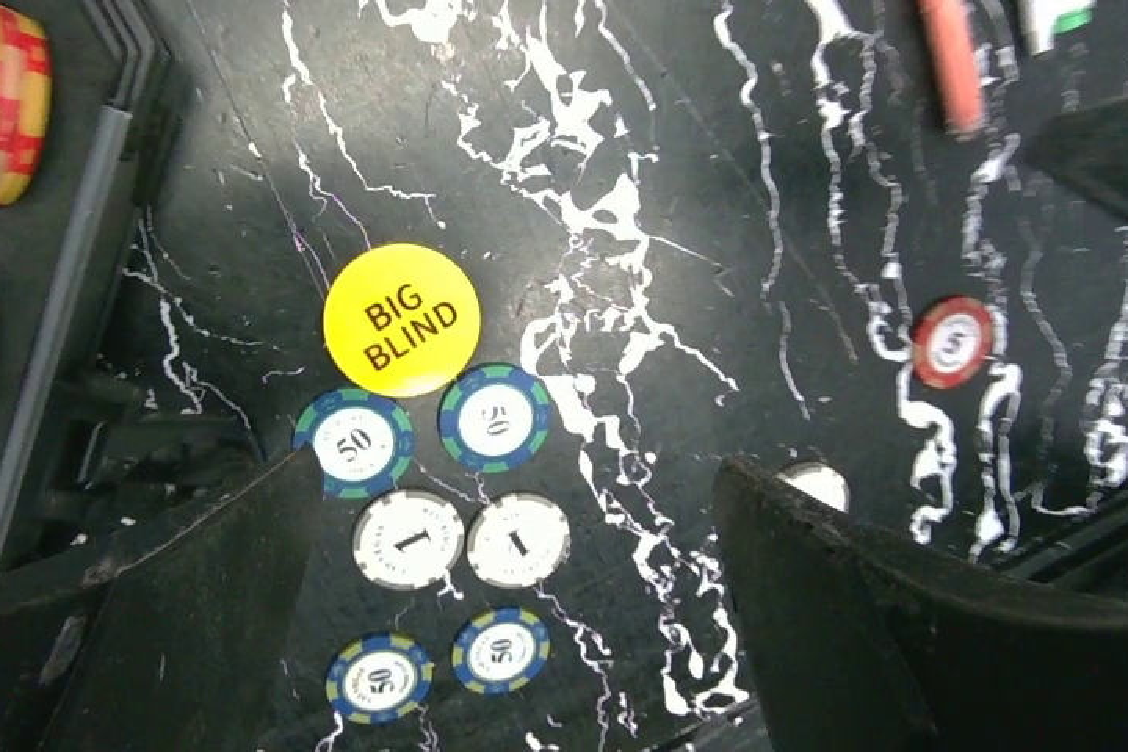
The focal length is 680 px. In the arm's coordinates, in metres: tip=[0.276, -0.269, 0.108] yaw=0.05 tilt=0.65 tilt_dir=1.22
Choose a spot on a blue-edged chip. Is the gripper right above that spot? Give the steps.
Blue-edged chip: pixel (356, 430)
Where the gripper would land: (443, 367)
Gap right in the picture ≈ -0.030 m
Gap up in the picture ≈ -0.021 m
Picture right, in the arm's axes = (cos(yaw), sin(yaw)) = (cos(0.05), sin(0.05)) = (0.999, 0.050)
Picture up, in the arm's axes = (-sin(yaw), cos(yaw)) = (-0.050, 0.999)
Move = gap right · picture right + gap up · picture up = -0.030 · (0.999, 0.050) + (-0.021) · (-0.050, 0.999) = (-0.029, -0.022) m
Target = tip + move = (0.276, -0.269) + (-0.029, -0.022) = (0.247, -0.291) m
Length of the move = √((-0.029)² + (-0.022)²) = 0.036 m
Lined up (within 0.02 m)? 0.036 ≥ 0.02, so no
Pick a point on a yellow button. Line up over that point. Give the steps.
Yellow button: pixel (403, 301)
Where the gripper would land: (443, 367)
Gap right in the picture ≈ -0.013 m
Gap up in the picture ≈ 0.023 m
Picture right, in the arm's axes = (cos(yaw), sin(yaw)) = (cos(0.05), sin(0.05)) = (0.999, 0.050)
Picture up, in the arm's axes = (-sin(yaw), cos(yaw)) = (-0.050, 0.999)
Move = gap right · picture right + gap up · picture up = -0.013 · (0.999, 0.050) + 0.023 · (-0.050, 0.999) = (-0.014, 0.022) m
Target = tip + move = (0.276, -0.269) + (-0.014, 0.022) = (0.262, -0.247) m
Length of the move = √((-0.014)² + 0.022²) = 0.026 m
Lined up already (within 0.02 m)? 0.026 ≥ 0.02, so no
